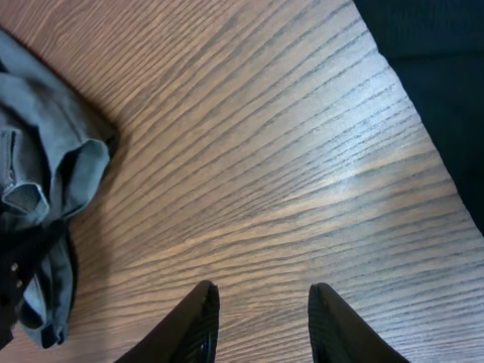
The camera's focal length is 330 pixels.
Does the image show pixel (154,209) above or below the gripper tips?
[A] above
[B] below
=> [A] above
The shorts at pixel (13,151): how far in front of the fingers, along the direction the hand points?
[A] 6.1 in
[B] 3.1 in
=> [A] 6.1 in
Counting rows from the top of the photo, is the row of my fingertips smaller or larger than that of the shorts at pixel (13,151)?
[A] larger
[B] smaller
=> [A] larger
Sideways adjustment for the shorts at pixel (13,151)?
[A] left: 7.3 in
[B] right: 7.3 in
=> [A] left: 7.3 in
